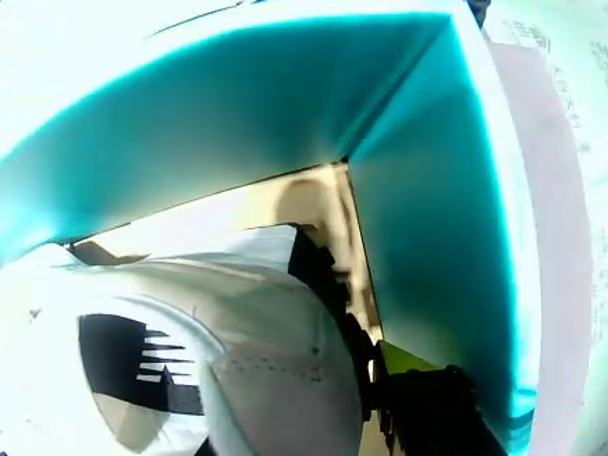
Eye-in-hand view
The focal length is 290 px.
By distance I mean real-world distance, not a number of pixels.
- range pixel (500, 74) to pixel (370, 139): 181 millimeters
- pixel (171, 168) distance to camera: 105 millimeters
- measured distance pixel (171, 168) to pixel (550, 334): 314 millimeters
